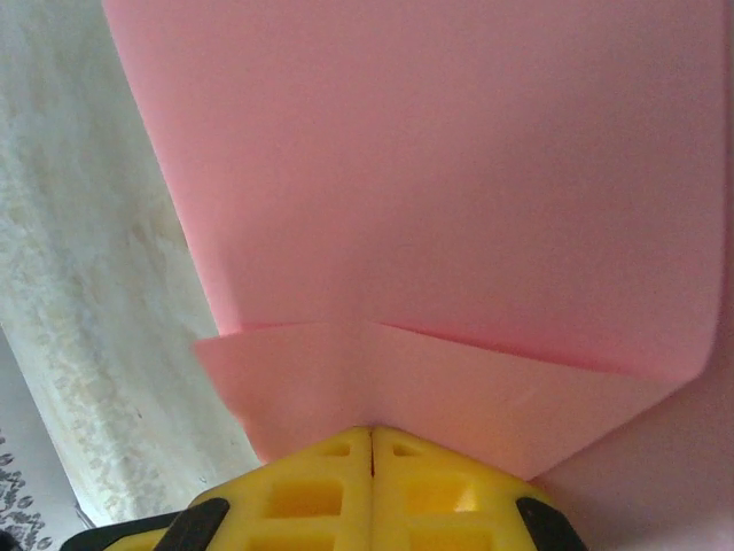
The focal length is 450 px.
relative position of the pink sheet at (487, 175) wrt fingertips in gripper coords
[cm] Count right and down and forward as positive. (+1.5, -5.9, -1.0)
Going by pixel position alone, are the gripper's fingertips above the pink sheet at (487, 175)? no
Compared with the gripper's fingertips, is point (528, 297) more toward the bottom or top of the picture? top
